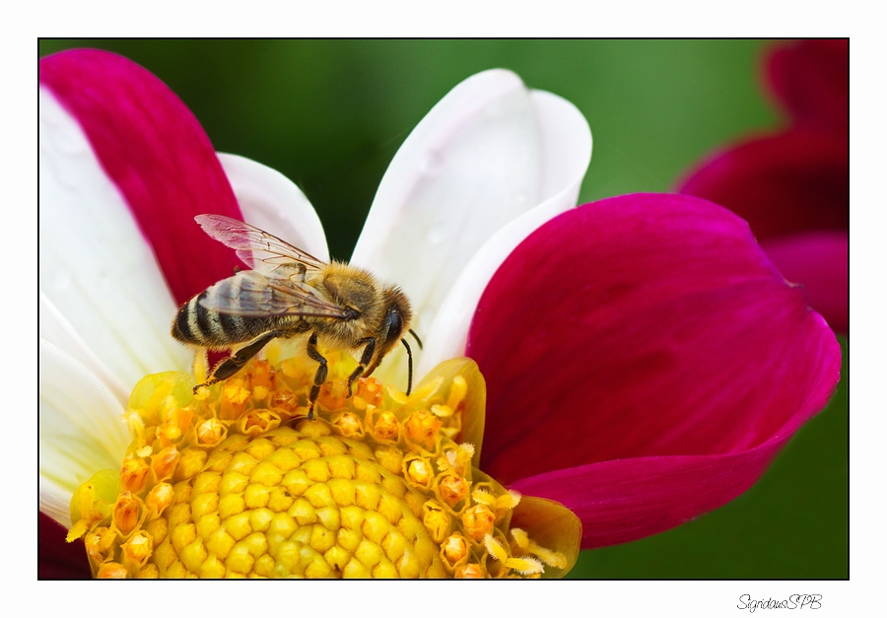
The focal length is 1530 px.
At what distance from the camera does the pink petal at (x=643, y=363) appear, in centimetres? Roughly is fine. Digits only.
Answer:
8
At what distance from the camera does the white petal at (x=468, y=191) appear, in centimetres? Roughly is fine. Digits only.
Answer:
9
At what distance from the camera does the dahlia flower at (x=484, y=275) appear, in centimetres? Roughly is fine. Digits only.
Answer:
8
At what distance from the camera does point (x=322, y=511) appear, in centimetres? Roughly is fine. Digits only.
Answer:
8
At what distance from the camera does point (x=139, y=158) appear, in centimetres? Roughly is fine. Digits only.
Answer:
8
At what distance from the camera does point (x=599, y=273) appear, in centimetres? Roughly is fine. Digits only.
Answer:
8
